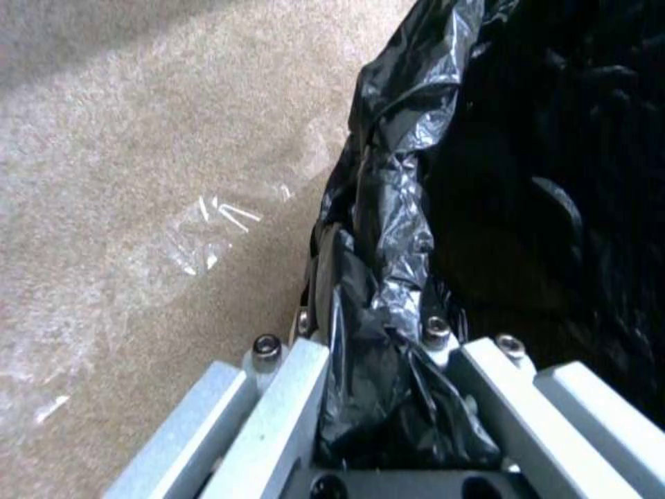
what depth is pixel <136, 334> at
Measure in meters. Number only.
0.282

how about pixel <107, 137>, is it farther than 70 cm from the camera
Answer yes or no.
No.

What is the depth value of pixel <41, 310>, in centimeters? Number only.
25.7

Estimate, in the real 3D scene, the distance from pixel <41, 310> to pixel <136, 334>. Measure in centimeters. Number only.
6.6

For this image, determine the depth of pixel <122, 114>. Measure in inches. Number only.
12.6

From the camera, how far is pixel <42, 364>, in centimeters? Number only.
25.0

